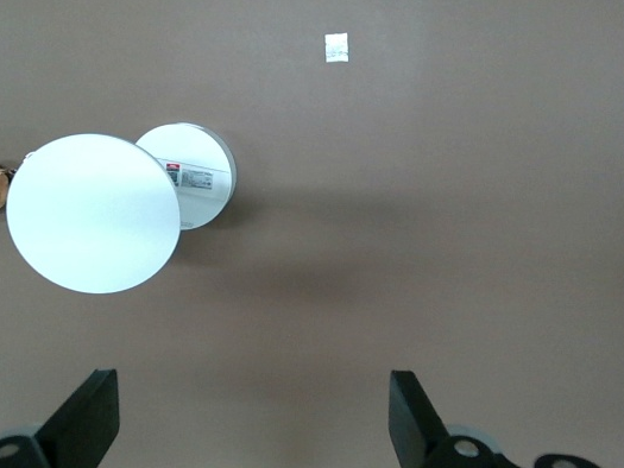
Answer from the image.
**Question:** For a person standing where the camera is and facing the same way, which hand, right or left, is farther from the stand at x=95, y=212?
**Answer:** right

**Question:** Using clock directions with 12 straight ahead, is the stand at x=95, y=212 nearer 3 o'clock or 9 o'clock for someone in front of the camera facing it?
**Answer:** 3 o'clock

